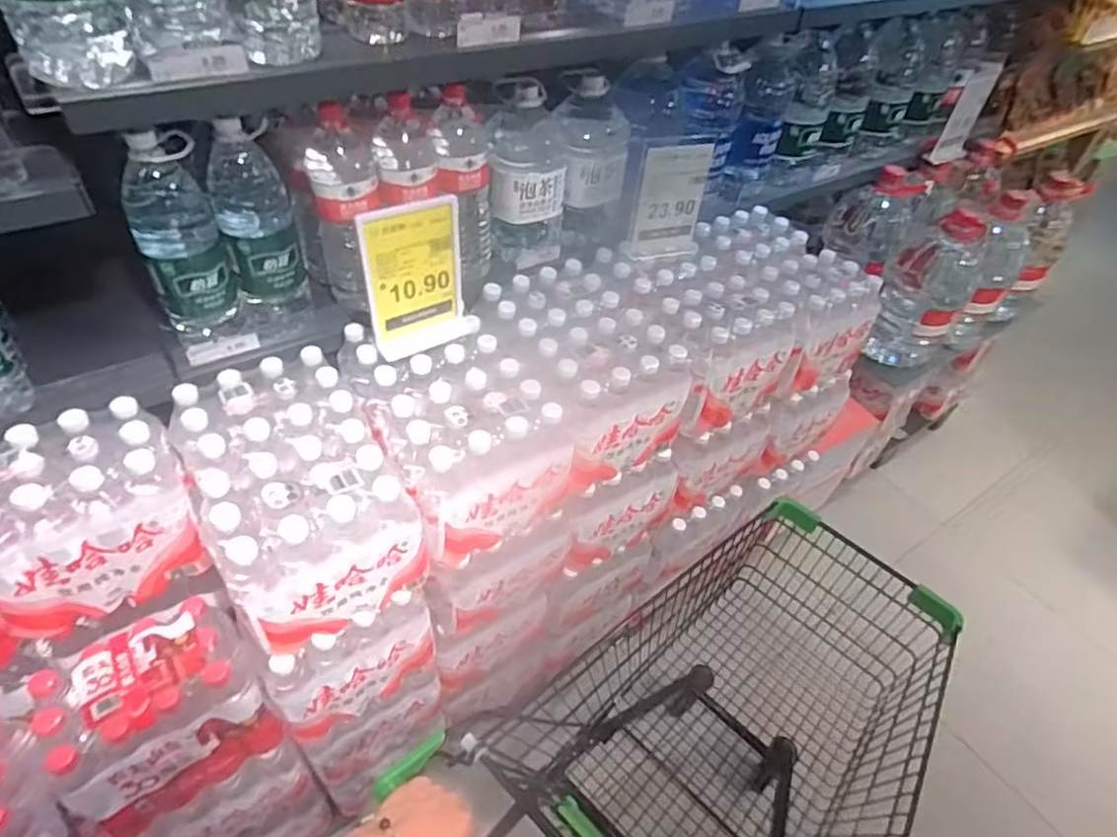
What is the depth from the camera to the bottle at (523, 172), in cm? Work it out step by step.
Opposite edges: (527, 76), (527, 268)
Physical span across the line of sight ~ 34.0 cm
Apparent span = 268 - 76 = 192 px
Focal length ~ 630 px
Distance = focal length * physical span / apparent span = 630 * 34.0 / 192 = 111.6 cm
